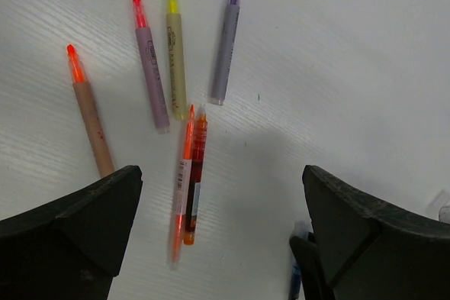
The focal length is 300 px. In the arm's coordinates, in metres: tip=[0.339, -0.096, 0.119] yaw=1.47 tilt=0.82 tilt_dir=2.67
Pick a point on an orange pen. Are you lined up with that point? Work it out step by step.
Orange pen: pixel (186, 161)
Going straight down, the gripper lands at: (180, 142)
Gap right in the image: about 0.004 m
Gap up in the image: about -0.016 m
Image right, in the arm's axes = (cos(yaw), sin(yaw)) = (cos(1.47), sin(1.47)) = (0.101, 0.995)
Image up, in the arm's axes = (-sin(yaw), cos(yaw)) = (-0.995, 0.101)
Move = gap right * image right + gap up * image up = 0.004 * (0.101, 0.995) + (-0.016) * (-0.995, 0.101) = (0.016, 0.002) m
New position = tip + move = (0.339, -0.096) + (0.016, 0.002) = (0.355, -0.094) m
Length of the move = sqrt(0.016^2 + 0.002^2) = 0.016 m
Lined up (within 0.02 m)? 0.016 < 0.02, so yes
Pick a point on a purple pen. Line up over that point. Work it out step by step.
Purple pen: pixel (143, 33)
Going straight down, the gripper lands at: (180, 142)
Gap right in the image: about -0.026 m
Gap up in the image: about 0.083 m
Image right, in the arm's axes = (cos(yaw), sin(yaw)) = (cos(1.47), sin(1.47)) = (0.101, 0.995)
Image up, in the arm's axes = (-sin(yaw), cos(yaw)) = (-0.995, 0.101)
Move = gap right * image right + gap up * image up = -0.026 * (0.101, 0.995) + 0.083 * (-0.995, 0.101) = (-0.085, -0.017) m
New position = tip + move = (0.339, -0.096) + (-0.085, -0.017) = (0.254, -0.113) m
Length of the move = sqrt((-0.085)^2 + (-0.017)^2) = 0.087 m
Lined up already (within 0.02 m)? 0.087 >= 0.02, so no
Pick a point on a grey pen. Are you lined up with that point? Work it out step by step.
Grey pen: pixel (225, 53)
Going straight down, the gripper lands at: (180, 142)
Gap right in the image: about 0.036 m
Gap up in the image: about 0.071 m
Image right, in the arm's axes = (cos(yaw), sin(yaw)) = (cos(1.47), sin(1.47)) = (0.101, 0.995)
Image up, in the arm's axes = (-sin(yaw), cos(yaw)) = (-0.995, 0.101)
Move = gap right * image right + gap up * image up = 0.036 * (0.101, 0.995) + 0.071 * (-0.995, 0.101) = (-0.067, 0.043) m
New position = tip + move = (0.339, -0.096) + (-0.067, 0.043) = (0.272, -0.053) m
Length of the move = sqrt((-0.067)^2 + 0.043^2) = 0.080 m
Lined up (within 0.02 m)? 0.080 >= 0.02, so no
